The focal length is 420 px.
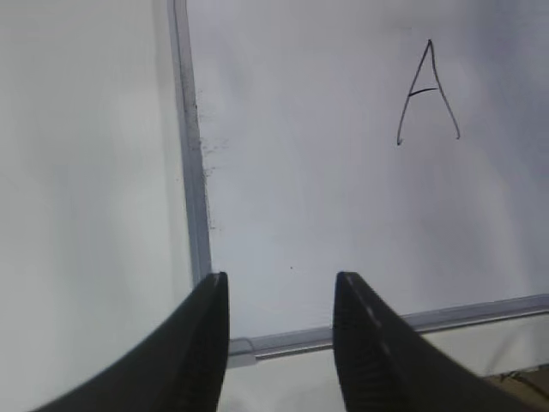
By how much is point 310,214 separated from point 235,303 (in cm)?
9.9

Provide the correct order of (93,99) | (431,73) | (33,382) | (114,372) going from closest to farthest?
(114,372), (33,382), (93,99), (431,73)

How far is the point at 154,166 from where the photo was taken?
0.37 meters

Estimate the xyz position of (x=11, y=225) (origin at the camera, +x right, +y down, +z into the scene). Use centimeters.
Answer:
(-21.2, 2.7, 34.4)

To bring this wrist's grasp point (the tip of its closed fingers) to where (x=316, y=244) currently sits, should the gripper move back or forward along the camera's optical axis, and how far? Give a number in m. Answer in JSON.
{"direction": "forward", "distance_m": 0.246}

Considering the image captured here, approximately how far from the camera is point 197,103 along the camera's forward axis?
0.38 meters

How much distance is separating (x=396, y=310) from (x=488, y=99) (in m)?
0.23

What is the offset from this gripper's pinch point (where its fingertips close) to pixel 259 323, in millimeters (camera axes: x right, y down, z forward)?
(-15, 72, 226)

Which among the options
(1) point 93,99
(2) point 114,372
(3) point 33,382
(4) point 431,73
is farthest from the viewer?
(4) point 431,73

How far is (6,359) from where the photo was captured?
1.055 ft

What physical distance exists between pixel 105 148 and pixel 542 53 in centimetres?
44.0

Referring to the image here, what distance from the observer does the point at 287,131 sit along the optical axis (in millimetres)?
385

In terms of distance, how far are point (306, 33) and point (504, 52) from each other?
8.01 inches

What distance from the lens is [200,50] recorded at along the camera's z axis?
39.2cm

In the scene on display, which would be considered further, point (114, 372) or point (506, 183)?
point (506, 183)

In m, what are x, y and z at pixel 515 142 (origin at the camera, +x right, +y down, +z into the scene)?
(0.233, -0.047, 0.411)

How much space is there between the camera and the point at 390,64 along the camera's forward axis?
41.2 centimetres

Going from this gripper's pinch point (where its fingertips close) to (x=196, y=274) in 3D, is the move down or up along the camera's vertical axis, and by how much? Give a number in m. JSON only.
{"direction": "down", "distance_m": 0.033}

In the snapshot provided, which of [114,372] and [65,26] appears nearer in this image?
[114,372]

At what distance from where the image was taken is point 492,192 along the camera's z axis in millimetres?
397

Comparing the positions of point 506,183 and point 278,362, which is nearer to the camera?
point 278,362

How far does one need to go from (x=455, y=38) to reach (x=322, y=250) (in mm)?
255

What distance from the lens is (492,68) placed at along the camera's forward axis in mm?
425

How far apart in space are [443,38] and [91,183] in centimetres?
36.1

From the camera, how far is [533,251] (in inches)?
15.32

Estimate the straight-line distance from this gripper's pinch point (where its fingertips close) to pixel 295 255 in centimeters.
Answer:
24.3

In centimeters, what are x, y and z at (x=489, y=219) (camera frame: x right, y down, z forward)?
(19.7, 2.5, 39.0)
